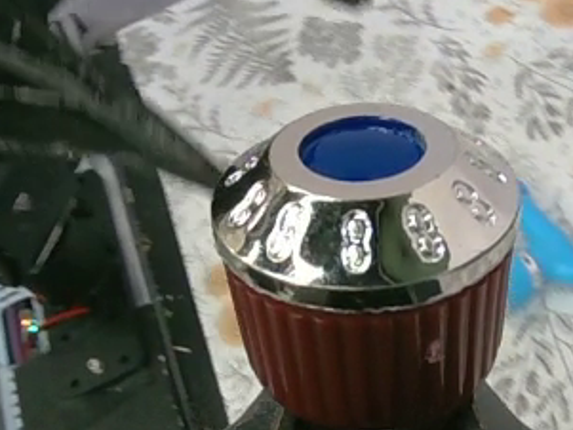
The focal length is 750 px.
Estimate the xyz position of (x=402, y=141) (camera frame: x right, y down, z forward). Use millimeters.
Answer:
(15, -9, 96)

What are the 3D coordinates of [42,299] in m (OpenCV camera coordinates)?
(-0.181, 0.065, 0.586)

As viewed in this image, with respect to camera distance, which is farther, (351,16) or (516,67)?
(351,16)

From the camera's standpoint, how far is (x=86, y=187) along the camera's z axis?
2.120ft

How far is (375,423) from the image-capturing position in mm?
95

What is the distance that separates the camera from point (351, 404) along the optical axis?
0.303 ft

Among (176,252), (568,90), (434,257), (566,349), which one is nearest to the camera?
(434,257)

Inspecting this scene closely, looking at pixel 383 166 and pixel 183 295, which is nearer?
pixel 383 166

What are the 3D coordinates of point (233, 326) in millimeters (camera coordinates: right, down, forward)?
(-37, 81, 543)

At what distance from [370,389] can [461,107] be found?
51.2 cm

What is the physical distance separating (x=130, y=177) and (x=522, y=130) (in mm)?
326

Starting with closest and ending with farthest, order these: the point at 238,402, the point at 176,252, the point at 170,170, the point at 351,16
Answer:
1. the point at 170,170
2. the point at 238,402
3. the point at 176,252
4. the point at 351,16

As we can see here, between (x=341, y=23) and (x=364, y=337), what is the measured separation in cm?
61.0

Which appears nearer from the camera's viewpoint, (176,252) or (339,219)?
(339,219)

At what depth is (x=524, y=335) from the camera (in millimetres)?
462

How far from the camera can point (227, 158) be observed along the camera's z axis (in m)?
0.63

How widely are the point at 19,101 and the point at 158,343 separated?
0.39 meters

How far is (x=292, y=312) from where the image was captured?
0.281 ft

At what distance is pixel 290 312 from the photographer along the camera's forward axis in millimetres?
86

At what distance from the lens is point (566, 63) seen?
0.56 meters

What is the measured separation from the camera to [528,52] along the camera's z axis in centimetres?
58.1

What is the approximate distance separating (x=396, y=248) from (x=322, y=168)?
0.70 inches

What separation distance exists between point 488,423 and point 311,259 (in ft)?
0.13
